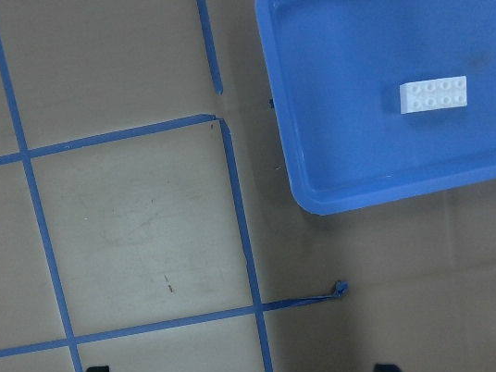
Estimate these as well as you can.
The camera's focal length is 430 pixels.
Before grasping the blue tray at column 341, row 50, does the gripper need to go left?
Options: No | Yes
No
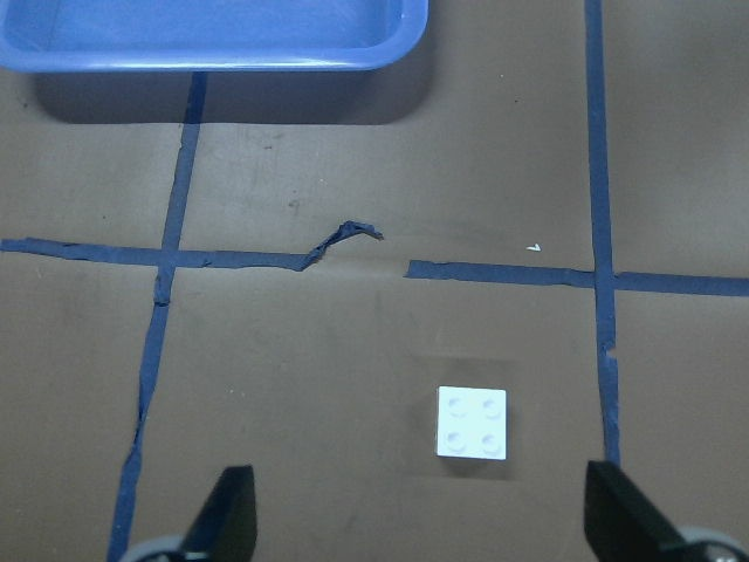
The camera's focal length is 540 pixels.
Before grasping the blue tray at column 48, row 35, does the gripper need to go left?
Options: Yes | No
Yes
